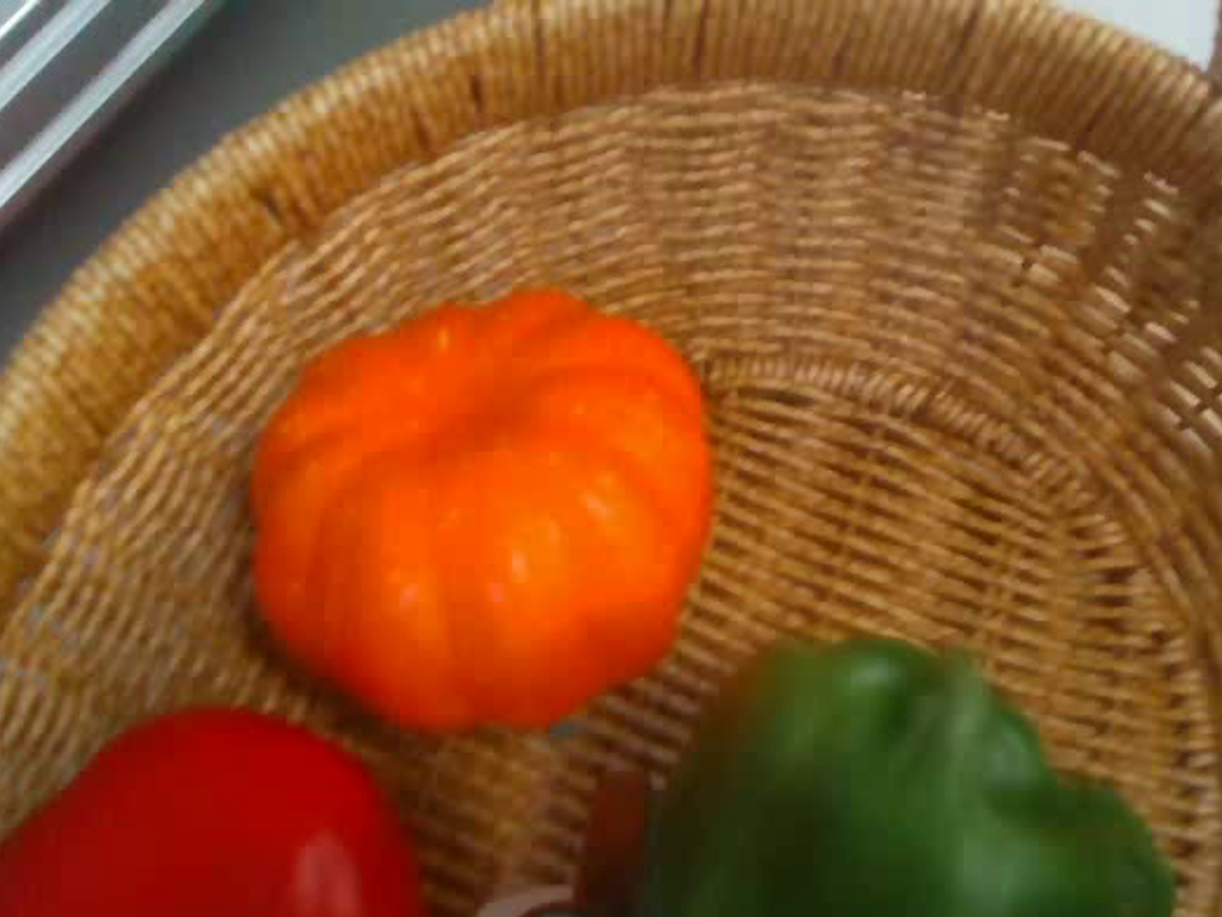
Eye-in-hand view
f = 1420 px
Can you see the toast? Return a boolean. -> False
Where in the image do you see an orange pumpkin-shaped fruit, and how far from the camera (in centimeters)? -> (485, 509), 21.4 centimetres
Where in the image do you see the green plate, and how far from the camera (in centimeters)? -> Can't see any green plate
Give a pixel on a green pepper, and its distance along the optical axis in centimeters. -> (898, 833), 19.1 centimetres
